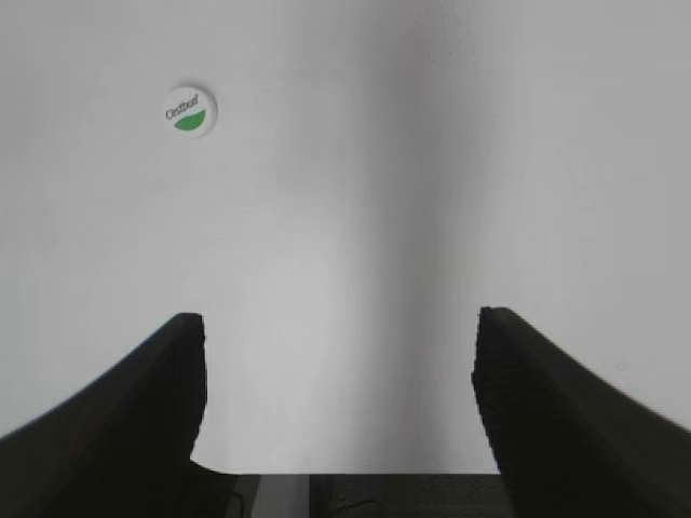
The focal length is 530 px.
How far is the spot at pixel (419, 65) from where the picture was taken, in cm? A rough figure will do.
32 centimeters

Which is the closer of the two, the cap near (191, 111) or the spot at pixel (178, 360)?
the spot at pixel (178, 360)

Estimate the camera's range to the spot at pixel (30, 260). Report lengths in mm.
339 millimeters

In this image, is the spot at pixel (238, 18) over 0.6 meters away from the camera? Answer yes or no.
no

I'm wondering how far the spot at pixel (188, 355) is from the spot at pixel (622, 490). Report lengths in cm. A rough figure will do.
8 centimeters

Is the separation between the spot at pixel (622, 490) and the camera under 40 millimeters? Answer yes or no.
no

